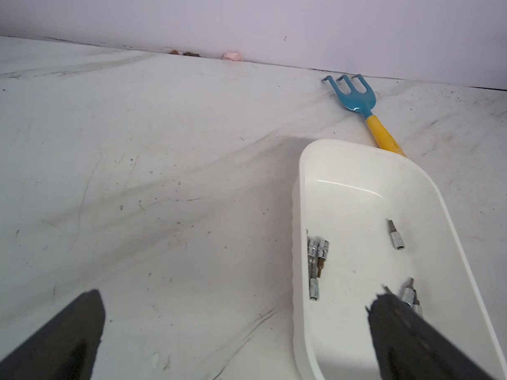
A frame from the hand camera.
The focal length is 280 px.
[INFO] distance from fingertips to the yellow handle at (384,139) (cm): 39.7
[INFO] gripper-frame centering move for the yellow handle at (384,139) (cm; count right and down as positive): [21.7, 8.8]
